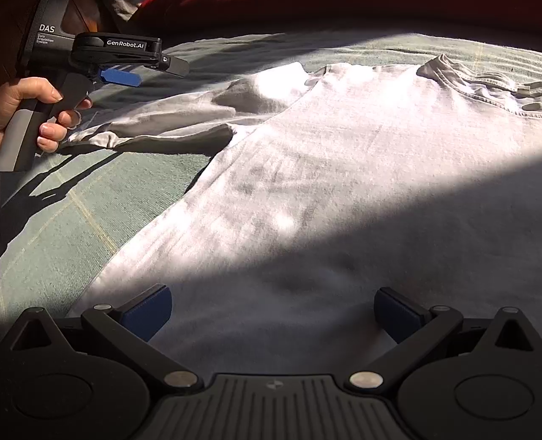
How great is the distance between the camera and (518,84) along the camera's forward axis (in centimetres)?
23.6

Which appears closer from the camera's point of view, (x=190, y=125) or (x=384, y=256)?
(x=384, y=256)

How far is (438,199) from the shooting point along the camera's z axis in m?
0.174

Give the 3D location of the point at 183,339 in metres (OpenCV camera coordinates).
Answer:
(-0.048, 0.066, 0.161)

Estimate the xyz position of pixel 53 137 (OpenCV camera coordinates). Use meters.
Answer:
(-0.194, -0.073, 0.225)

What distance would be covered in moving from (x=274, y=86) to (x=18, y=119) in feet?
0.808

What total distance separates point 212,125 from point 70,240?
18.8 cm

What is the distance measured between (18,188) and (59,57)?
35.3 centimetres

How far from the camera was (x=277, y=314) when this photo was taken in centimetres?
15.8

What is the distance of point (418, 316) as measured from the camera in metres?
0.095

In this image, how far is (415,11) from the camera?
436 millimetres

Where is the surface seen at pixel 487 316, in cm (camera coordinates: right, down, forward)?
(10.3, 4.7, 12.0)

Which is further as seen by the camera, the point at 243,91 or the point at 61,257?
the point at 243,91

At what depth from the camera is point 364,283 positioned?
155mm

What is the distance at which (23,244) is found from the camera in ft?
0.950

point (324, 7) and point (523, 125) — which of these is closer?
point (523, 125)

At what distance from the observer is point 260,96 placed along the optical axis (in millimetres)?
285

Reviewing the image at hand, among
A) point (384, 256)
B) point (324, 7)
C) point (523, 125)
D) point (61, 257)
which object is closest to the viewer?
point (384, 256)

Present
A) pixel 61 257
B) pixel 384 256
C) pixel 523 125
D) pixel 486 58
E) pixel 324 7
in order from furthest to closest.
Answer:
pixel 324 7
pixel 486 58
pixel 61 257
pixel 523 125
pixel 384 256

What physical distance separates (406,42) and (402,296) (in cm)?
41.7

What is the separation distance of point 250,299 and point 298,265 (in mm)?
33

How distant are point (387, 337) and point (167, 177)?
23.1 centimetres

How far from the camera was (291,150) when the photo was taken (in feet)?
0.801
